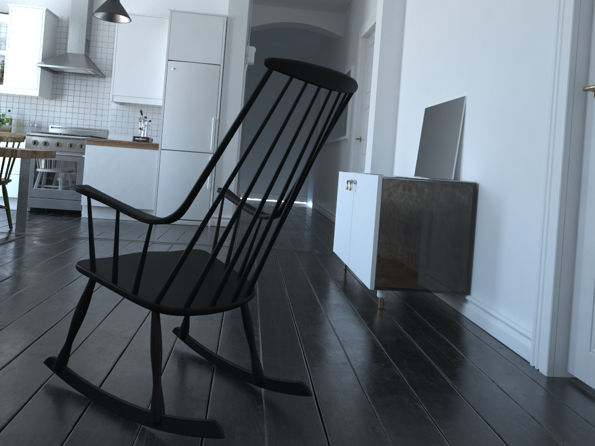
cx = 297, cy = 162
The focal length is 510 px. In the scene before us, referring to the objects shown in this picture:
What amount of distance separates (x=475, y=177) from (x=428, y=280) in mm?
5625

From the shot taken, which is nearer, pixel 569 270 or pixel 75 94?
pixel 569 270

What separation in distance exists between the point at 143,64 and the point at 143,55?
10 centimetres

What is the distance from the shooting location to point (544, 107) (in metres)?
2.21

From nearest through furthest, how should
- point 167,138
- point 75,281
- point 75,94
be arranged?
point 75,281 → point 167,138 → point 75,94

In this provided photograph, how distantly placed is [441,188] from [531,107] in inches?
240

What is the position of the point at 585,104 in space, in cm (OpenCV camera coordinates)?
(114, -23, 202)

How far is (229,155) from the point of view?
580cm

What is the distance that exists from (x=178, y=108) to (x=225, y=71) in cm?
68

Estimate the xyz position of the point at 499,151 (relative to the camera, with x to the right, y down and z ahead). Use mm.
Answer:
(1019, -54, 2583)

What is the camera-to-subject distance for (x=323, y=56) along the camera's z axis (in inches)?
387

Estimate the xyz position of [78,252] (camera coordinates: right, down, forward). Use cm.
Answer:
(-159, 66, 370)

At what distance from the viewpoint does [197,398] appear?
1.59 meters

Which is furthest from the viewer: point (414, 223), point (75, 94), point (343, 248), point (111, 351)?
point (414, 223)

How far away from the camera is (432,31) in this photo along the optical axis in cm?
373

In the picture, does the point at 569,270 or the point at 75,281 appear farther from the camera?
the point at 75,281

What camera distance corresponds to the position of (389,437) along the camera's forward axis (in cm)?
145

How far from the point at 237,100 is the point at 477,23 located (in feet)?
10.9

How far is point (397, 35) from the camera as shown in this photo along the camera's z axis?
447cm

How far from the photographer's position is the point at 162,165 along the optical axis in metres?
5.65

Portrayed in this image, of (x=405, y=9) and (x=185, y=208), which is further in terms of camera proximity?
(x=405, y=9)

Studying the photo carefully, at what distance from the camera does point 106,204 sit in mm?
1475

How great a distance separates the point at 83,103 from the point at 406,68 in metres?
4.16
